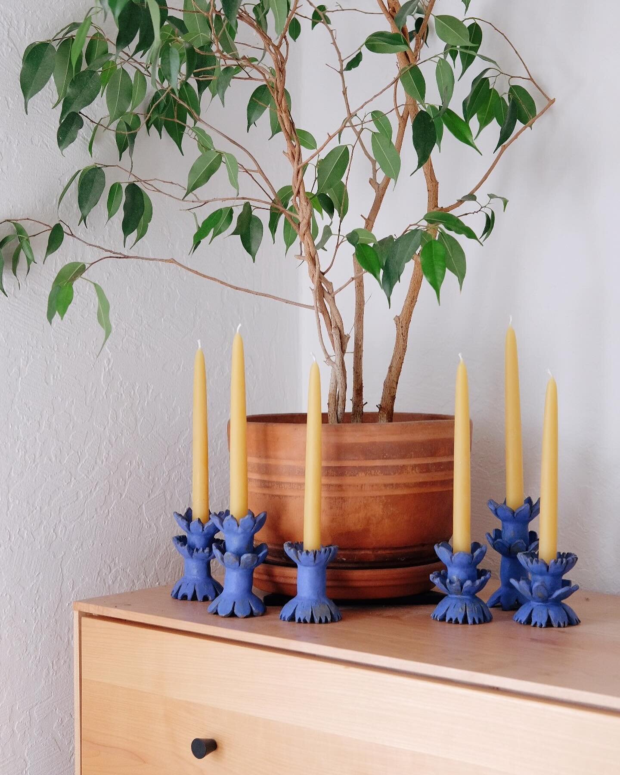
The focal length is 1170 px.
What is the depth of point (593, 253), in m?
1.59
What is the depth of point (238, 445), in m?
1.38
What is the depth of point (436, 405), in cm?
177.2
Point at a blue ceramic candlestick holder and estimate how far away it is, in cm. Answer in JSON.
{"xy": [511, 549], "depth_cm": 139.4}
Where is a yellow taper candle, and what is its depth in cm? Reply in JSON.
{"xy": [461, 465], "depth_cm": 133.1}
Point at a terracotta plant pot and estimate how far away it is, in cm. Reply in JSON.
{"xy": [356, 499], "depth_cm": 137.4}
